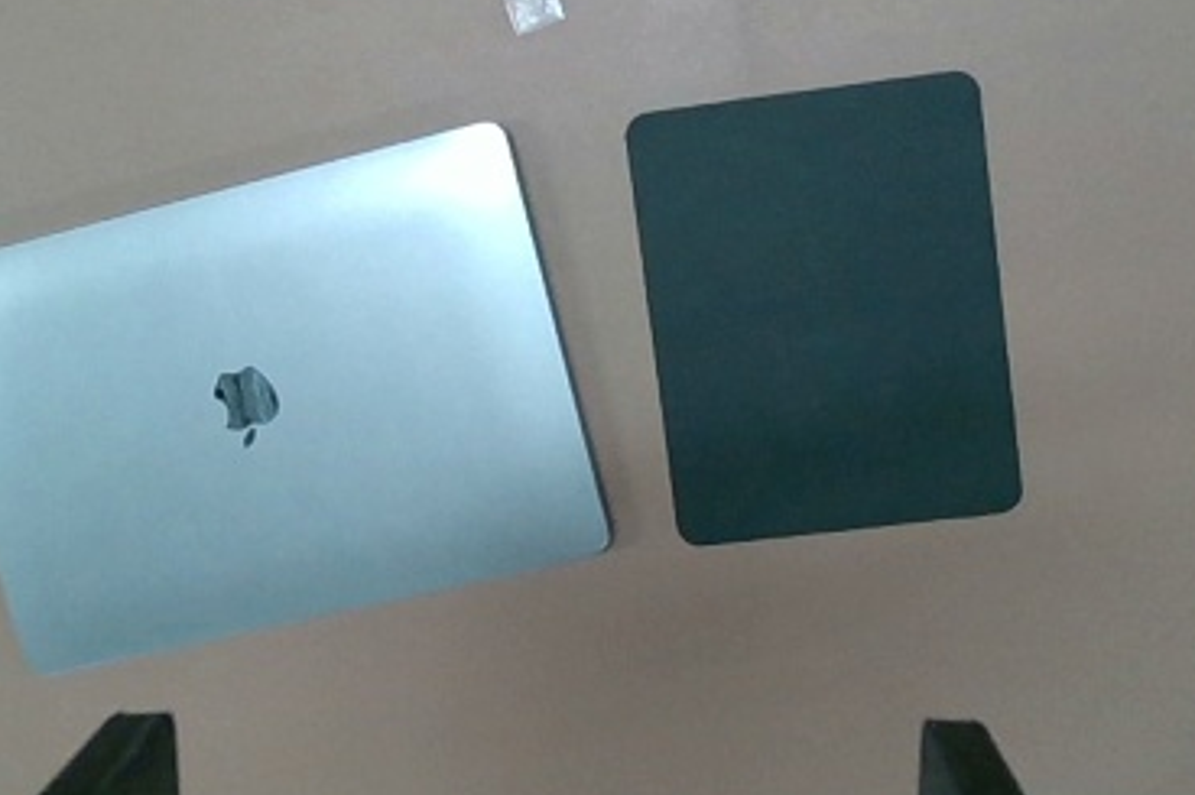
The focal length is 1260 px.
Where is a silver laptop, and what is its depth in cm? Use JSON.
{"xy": [271, 403], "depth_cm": 59.9}
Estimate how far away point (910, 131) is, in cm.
57.8
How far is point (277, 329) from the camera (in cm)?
59.5
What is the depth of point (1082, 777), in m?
0.60
